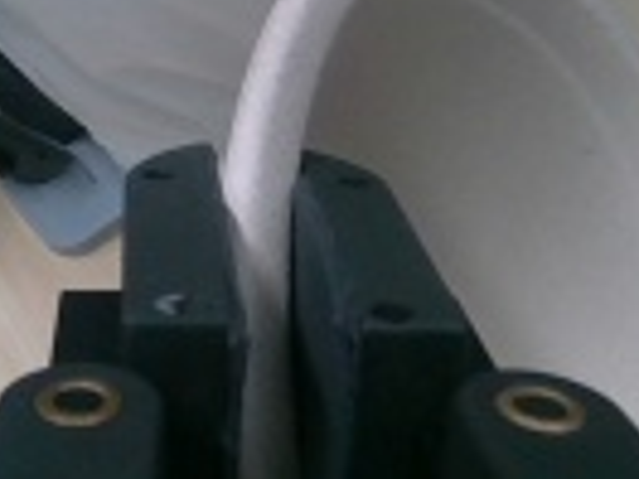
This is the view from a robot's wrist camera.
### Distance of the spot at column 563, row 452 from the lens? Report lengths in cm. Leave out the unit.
6.9

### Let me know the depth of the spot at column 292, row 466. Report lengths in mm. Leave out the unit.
90

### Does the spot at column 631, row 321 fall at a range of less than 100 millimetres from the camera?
No.

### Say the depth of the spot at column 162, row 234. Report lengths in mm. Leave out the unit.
90

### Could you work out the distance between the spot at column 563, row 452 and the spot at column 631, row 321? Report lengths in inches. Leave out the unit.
5.2

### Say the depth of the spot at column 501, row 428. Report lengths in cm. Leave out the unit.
7.1

